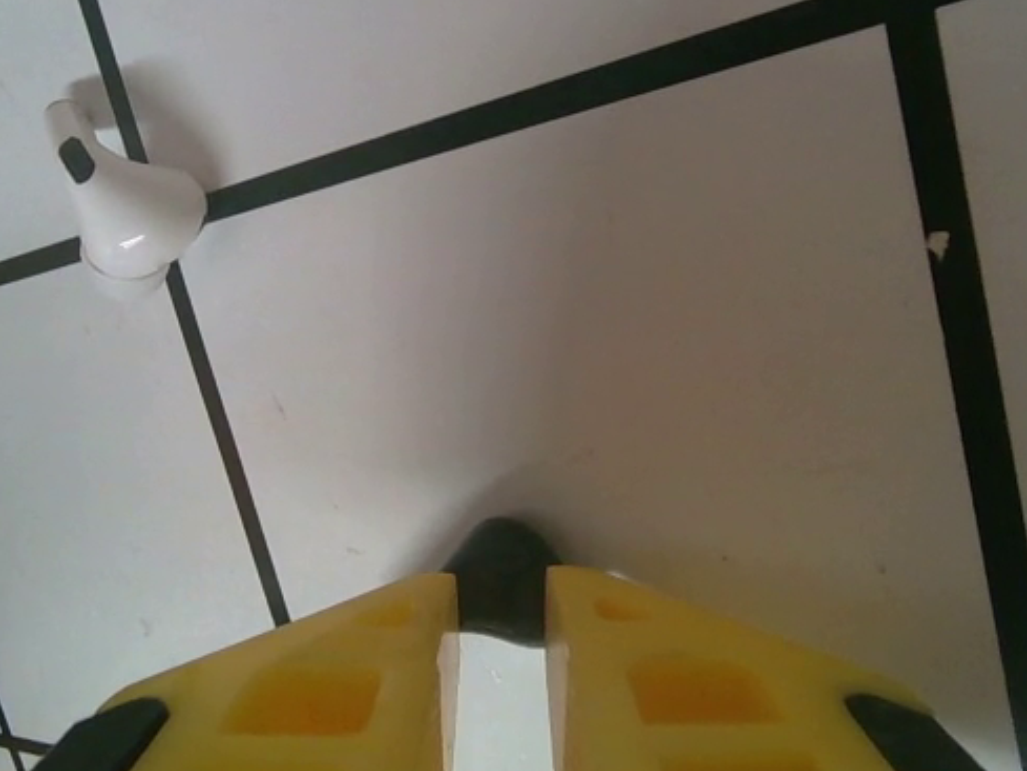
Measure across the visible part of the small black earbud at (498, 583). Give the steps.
Actual size ≈ 1.5 cm
Endpoints: (488, 634), (513, 517)
Size in the image = √((513 − 488)² + (634 − 517)²) = 120 px
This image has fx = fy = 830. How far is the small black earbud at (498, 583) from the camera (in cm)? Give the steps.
Depth = focal length × actual size / size in the image = 830 × 1.5 / 120 = 10.4 cm
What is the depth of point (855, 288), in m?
0.079
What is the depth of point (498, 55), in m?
0.090
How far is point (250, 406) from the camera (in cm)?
12.1
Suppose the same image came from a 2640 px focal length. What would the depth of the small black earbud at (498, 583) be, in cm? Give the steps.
Depth = focal length × actual size / size in the image = 2640 × 1.5 / 120 = 33.0 cm
